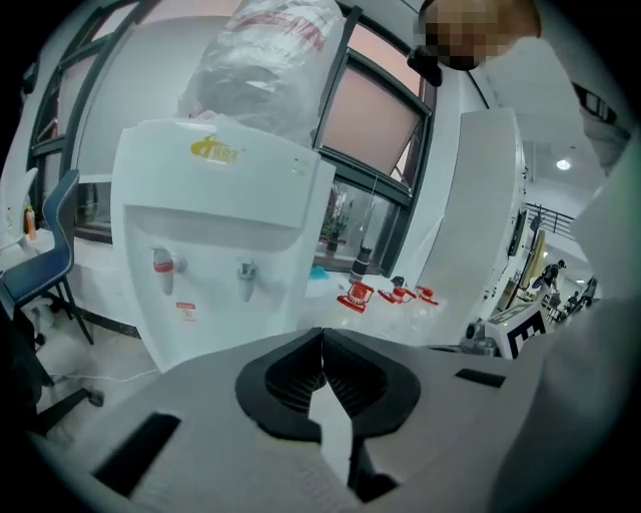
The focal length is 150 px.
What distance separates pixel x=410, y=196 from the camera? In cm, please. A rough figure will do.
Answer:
Pixel x=410, y=196 sits about 106 cm away.
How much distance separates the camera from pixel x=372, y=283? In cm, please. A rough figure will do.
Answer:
105 cm.
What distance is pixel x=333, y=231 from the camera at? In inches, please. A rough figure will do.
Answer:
45 in.
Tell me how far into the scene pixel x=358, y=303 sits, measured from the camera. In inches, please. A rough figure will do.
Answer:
23 in.
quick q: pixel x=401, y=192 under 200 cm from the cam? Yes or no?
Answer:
yes
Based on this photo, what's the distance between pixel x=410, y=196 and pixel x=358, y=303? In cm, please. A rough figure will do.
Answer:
About 99 cm, straight-line.
